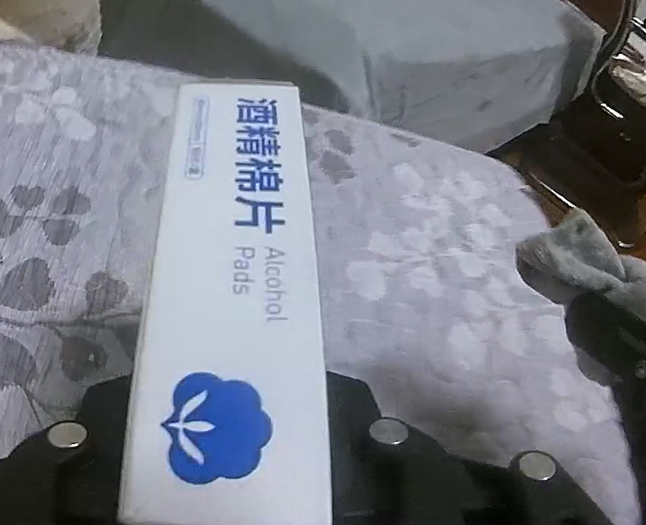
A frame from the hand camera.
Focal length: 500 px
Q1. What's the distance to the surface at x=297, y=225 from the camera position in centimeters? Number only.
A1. 9.7

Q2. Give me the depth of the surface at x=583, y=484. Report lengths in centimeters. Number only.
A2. 21.5

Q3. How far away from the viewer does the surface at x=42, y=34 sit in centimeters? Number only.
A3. 39.4

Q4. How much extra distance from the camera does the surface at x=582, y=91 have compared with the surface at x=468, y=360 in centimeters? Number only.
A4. 159.1

